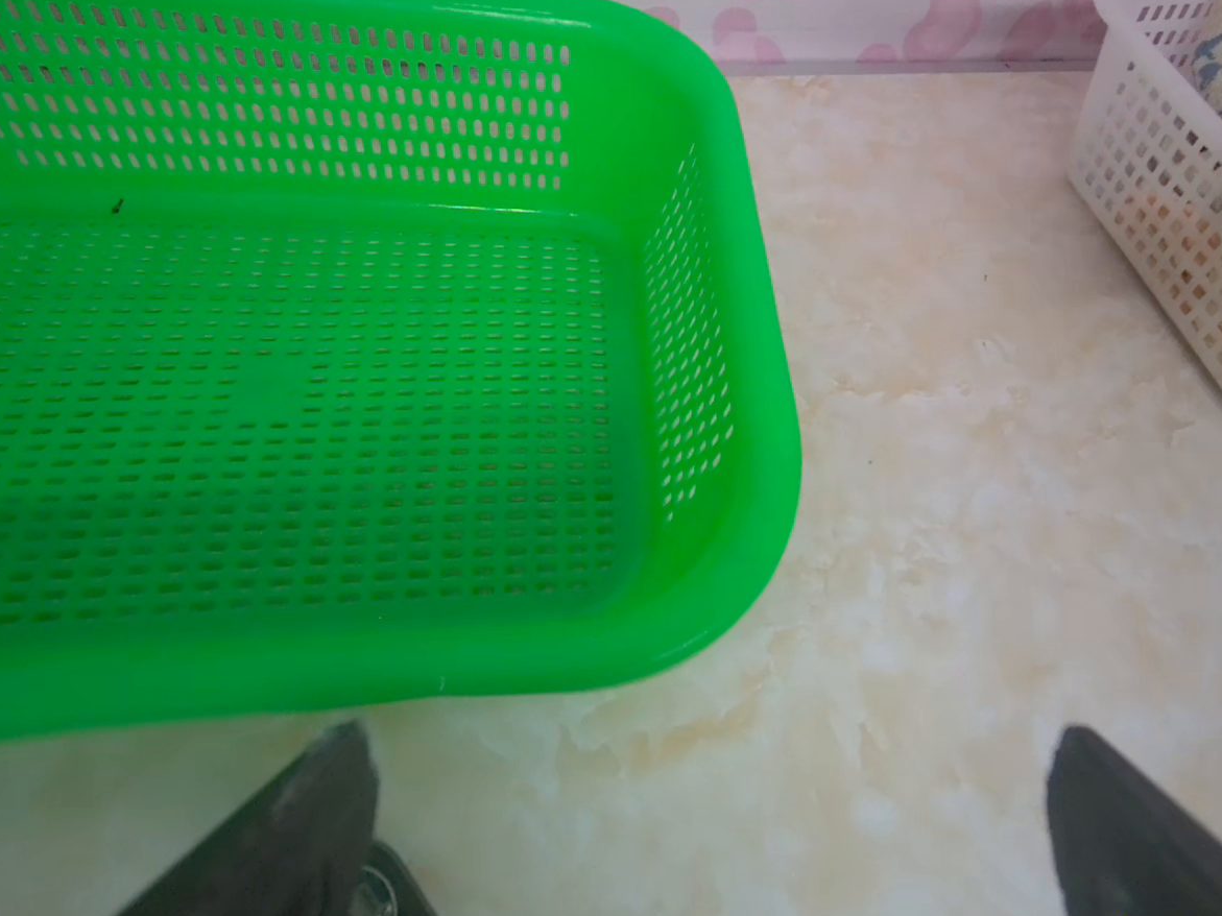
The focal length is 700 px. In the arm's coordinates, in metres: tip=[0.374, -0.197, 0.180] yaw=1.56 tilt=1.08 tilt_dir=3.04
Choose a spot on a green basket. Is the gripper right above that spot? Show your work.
Green basket: pixel (269, 695)
Going straight down, the gripper lands at: (613, 844)
Offset right in the picture ≈ -0.084 m
Offset up in the picture ≈ 0.022 m
Picture right, in the arm's axes = (cos(yaw), sin(yaw)) = (cos(1.56), sin(1.56)) = (0.011, 1.000)
Picture up, in the arm's axes = (-sin(yaw), cos(yaw)) = (-1.000, 0.011)
Move = offset right × picture right + offset up × picture up = -0.084 × (0.011, 1.000) + 0.022 × (-1.000, 0.011) = (-0.023, -0.084) m
Goal = tip + move = (0.374, -0.197) + (-0.023, -0.084) = (0.351, -0.281) m
Length of the move = √((-0.023)² + (-0.084)²) = 0.087 m
Lined up (within 0.02 m)? 0.087 ≥ 0.02, so no
